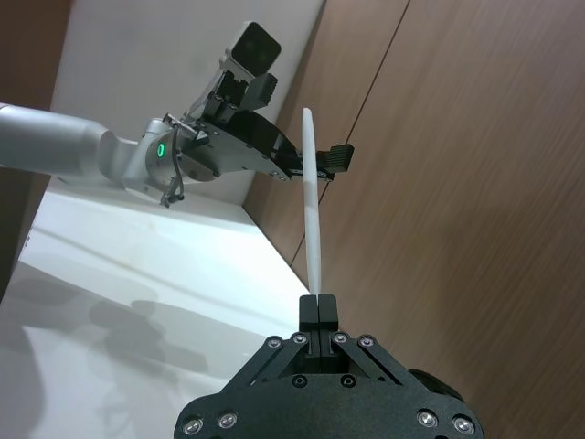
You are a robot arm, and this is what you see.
Operator: I'm trying to tell which is farther from the camera, the point at (x=103, y=45) or the point at (x=561, y=294).
Robot: The point at (x=103, y=45) is further away.
Operator: What's the camera depth reading for the point at (x=302, y=46)?
Robot: That's 38.4 inches.
Operator: Figure out whether the point at (x=152, y=405) or the point at (x=277, y=159) is nearer the camera.
Robot: The point at (x=277, y=159), I think.
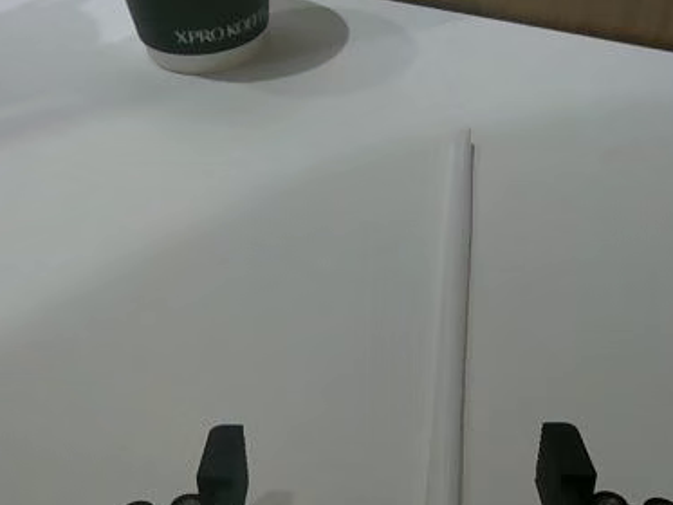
Operator: I'm trying to tell which is farther from the camera, the point at (x=239, y=370) or the point at (x=459, y=123).
Robot: The point at (x=459, y=123) is further away.
Operator: What's the camera depth reading for the point at (x=626, y=143)?
Robot: That's 12.1 inches.
Operator: Figure out whether the point at (x=114, y=412) or the point at (x=657, y=201) is nearer the camera.
Robot: The point at (x=114, y=412), I think.
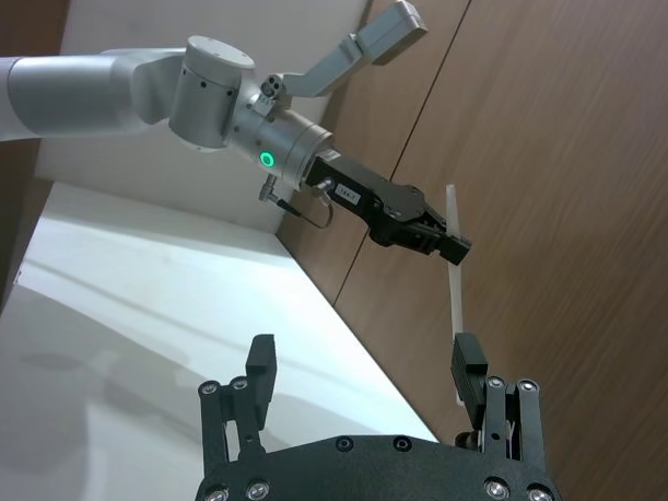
Operator: I'm trying to tell which is farther from the camera, the point at (x=16, y=376) or the point at (x=481, y=264).
Robot: The point at (x=481, y=264) is further away.
Operator: What's the camera depth reading for the point at (x=294, y=358)?
Robot: That's 24.4 inches.
Operator: Figure out whether the point at (x=467, y=123) or the point at (x=172, y=90) is nearer the camera.
Robot: The point at (x=172, y=90), I think.
